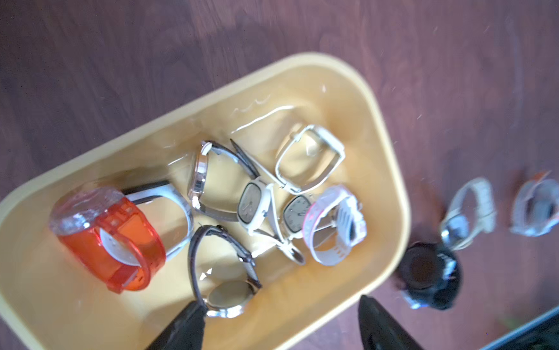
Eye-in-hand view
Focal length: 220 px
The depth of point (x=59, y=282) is 148 mm.
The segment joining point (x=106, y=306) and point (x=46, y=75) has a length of 170 mm.
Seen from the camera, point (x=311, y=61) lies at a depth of 138 mm.
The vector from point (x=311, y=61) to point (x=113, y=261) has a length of 207 mm.
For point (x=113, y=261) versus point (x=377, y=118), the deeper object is point (x=113, y=261).
